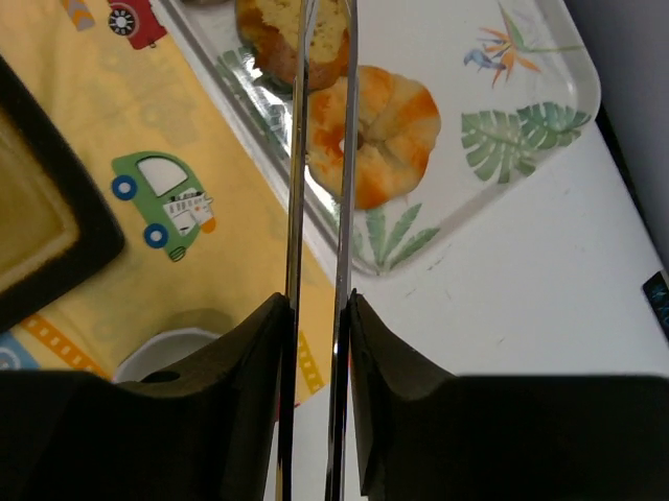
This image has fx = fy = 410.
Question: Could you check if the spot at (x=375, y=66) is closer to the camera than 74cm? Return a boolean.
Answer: True

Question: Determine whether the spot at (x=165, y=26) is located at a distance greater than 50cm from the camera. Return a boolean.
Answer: False

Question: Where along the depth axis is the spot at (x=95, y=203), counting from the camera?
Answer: Judging by eye, the spot at (x=95, y=203) is 28.3cm from the camera.

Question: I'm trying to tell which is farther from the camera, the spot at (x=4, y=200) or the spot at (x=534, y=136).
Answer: In terms of distance to the camera, between the spot at (x=4, y=200) and the spot at (x=534, y=136) the larger belongs to the spot at (x=534, y=136).

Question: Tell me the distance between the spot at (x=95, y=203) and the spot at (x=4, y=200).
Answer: The 3D distance between the spot at (x=95, y=203) and the spot at (x=4, y=200) comes to 6.2cm.

